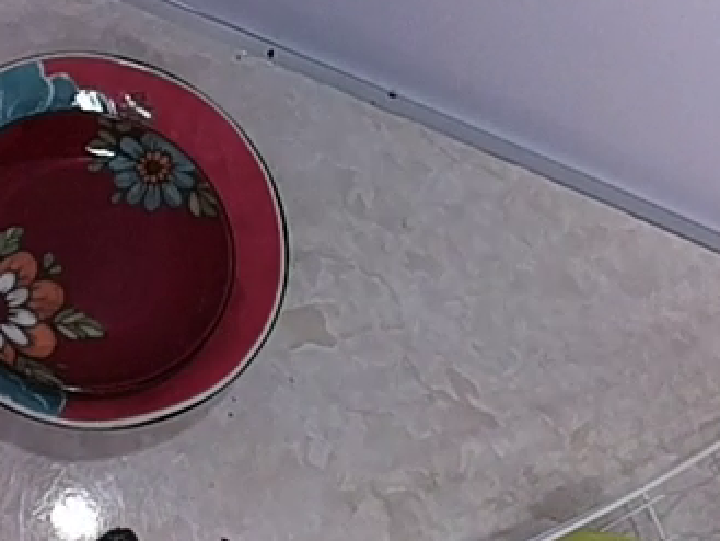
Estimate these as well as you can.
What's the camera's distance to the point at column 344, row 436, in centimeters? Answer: About 46 cm.
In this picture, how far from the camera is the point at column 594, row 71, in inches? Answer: About 22 in.
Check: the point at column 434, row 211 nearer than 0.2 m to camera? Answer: No.
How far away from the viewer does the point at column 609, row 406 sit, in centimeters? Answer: About 55 cm.
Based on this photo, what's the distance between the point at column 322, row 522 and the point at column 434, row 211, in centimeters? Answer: About 24 cm.
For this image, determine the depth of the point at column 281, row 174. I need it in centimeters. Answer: About 52 cm.
